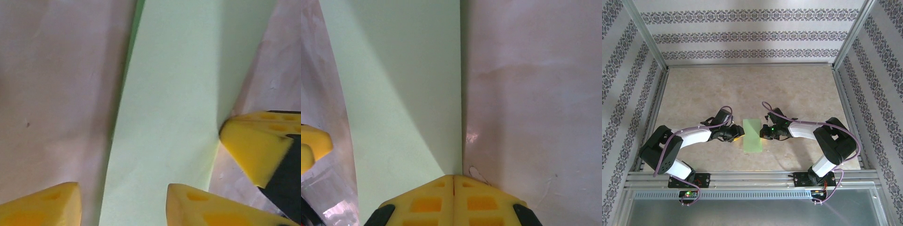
In this wrist-cam shot, is the paper at (195,68) on the left or the right side of the fingers? right
If the gripper moves 0.074 meters in the direction it points, is it still short of the paper at (195,68), or not? nope
In the gripper frame, what's the up/down move from the current aim to the paper at (195,68), in metres? up: 0.027
